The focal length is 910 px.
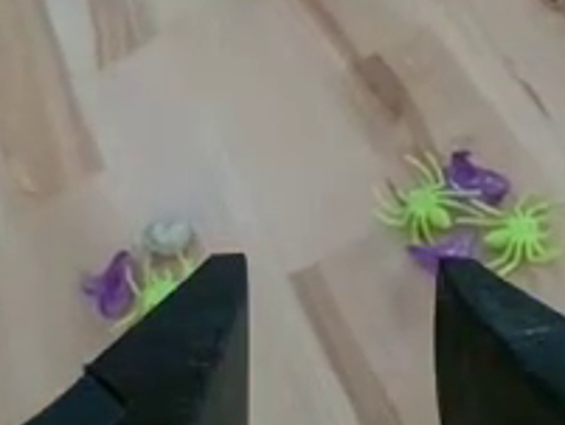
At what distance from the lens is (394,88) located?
0.319 metres

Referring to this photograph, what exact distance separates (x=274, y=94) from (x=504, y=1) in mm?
89

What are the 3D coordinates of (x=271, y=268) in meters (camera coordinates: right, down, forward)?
(-0.004, 0.018, 0.300)

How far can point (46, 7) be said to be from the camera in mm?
405

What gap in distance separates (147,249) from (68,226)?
0.038 m

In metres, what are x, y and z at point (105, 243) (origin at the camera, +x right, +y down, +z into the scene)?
(-0.063, 0.011, 0.327)

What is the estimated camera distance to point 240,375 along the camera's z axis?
90mm

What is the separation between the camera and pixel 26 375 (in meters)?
0.311

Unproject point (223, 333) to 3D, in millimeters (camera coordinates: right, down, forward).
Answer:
(-5, 11, 84)

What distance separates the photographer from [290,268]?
0.298 m

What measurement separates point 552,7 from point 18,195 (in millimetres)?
210

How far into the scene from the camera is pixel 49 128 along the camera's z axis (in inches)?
14.42

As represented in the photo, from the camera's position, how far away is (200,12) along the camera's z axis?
36.9cm

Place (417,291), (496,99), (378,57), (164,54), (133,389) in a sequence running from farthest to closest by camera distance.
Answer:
(164,54)
(378,57)
(496,99)
(417,291)
(133,389)

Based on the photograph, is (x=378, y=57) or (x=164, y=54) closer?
(x=378, y=57)

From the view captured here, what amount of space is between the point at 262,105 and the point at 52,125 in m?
0.092

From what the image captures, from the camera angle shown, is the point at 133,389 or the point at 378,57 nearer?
the point at 133,389

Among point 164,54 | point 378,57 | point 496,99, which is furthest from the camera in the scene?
point 164,54

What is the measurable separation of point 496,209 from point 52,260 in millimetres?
159

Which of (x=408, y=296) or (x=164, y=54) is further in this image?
(x=164, y=54)

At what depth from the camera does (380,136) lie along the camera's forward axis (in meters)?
0.311

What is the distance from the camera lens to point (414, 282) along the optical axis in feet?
0.922

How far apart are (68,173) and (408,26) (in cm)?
14.0
